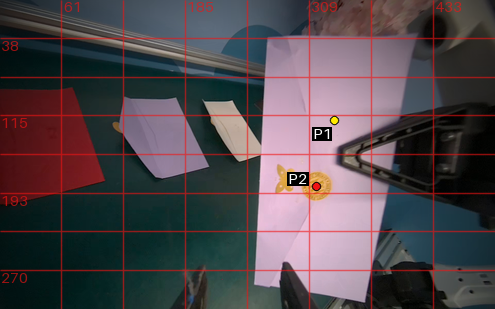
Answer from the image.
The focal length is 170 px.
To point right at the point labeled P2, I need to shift 6 cm right and 1 cm up.
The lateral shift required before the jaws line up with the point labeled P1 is 7 cm right.
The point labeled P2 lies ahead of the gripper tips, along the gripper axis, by 6 cm.
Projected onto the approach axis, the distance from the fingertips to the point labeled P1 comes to 8 cm.
